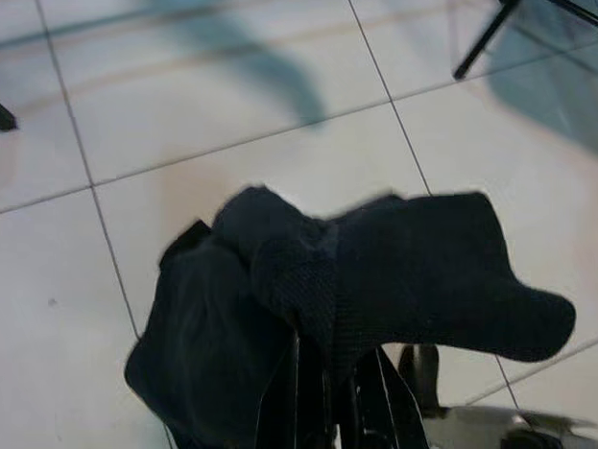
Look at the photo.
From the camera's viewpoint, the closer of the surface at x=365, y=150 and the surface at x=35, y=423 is the surface at x=35, y=423.
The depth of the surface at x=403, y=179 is 29.0 inches.
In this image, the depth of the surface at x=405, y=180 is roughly 29.0 inches.
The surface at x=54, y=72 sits 27.0 inches from the camera.
